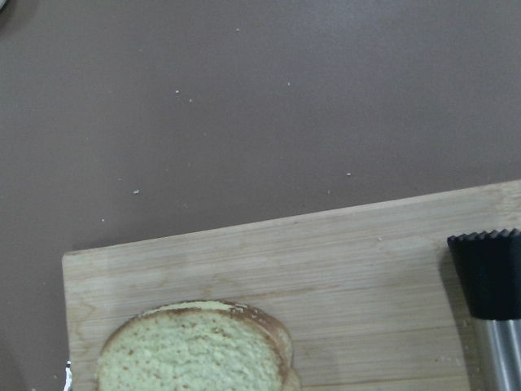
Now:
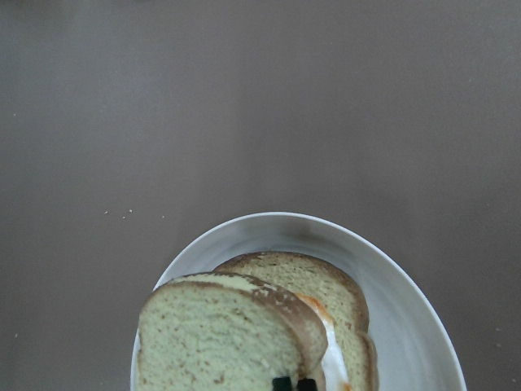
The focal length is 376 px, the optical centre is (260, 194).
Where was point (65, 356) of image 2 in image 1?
out of view
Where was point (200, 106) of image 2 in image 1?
out of view
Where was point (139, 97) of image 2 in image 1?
out of view
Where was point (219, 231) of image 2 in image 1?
out of view
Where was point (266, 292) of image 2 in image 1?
moved
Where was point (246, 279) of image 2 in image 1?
moved
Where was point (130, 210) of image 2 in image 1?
out of view
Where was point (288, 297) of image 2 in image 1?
moved
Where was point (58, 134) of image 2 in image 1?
out of view
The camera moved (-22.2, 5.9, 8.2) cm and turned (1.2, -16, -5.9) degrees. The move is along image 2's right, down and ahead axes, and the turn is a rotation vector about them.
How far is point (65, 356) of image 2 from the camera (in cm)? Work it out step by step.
Match in image 1: out of view, so can't triangulate
Depth ≈ 33.1 cm
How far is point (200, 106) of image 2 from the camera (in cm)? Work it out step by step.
Match in image 1: out of view, so can't triangulate
Depth ≈ 30.7 cm
